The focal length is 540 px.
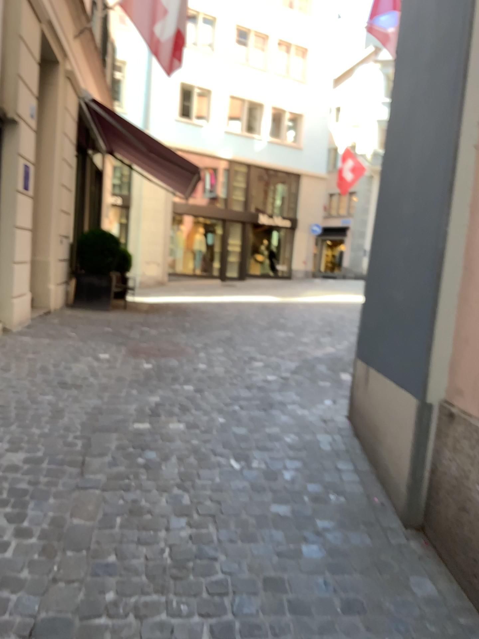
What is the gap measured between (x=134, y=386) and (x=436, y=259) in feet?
8.17

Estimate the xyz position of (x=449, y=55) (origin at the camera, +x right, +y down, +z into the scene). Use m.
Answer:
(0.96, -1.21, 2.48)

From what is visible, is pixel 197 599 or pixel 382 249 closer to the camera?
pixel 197 599

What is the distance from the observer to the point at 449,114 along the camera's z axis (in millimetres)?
2428

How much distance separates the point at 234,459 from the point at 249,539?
0.70 m

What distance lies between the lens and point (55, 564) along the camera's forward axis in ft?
6.80

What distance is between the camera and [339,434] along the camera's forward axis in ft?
11.0

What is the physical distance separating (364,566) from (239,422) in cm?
142

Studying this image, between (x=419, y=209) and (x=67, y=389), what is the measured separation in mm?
2687

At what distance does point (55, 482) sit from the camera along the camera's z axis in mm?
2619

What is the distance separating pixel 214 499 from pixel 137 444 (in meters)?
0.70

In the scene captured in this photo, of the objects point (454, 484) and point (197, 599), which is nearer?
point (197, 599)

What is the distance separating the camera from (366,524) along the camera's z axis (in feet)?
8.16

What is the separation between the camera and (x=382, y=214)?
3.18m

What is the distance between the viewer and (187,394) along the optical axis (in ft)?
13.0

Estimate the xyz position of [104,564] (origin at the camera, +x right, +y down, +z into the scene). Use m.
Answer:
(-0.53, 0.95, 2.09)

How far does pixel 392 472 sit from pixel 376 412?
379mm

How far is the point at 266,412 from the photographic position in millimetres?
3672

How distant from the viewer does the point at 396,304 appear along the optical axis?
2877 mm

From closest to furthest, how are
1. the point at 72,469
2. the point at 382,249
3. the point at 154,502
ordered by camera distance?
the point at 154,502, the point at 72,469, the point at 382,249

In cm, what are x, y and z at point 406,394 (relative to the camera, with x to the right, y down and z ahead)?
(81, 37, 261)

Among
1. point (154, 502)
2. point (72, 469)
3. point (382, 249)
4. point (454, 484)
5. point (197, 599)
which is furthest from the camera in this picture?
point (382, 249)
